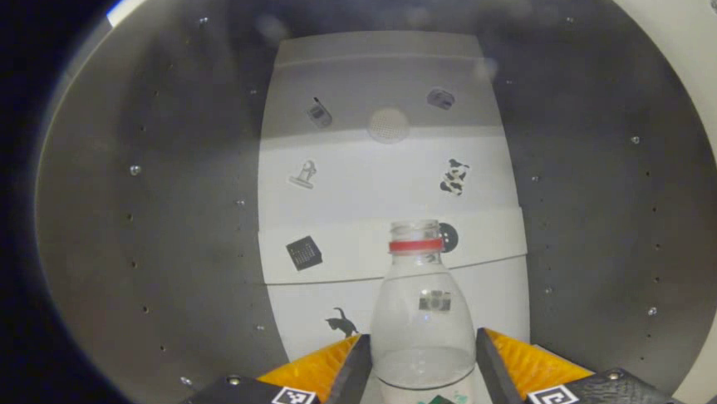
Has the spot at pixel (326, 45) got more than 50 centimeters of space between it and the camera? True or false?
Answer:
false
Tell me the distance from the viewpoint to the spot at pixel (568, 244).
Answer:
approx. 20.2 centimeters
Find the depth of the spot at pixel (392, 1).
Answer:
approx. 27.8 centimeters
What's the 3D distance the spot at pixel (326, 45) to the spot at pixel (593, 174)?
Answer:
approx. 42.6 centimeters
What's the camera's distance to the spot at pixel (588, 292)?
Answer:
approx. 16.6 centimeters
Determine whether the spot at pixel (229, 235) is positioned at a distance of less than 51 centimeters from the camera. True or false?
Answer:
true
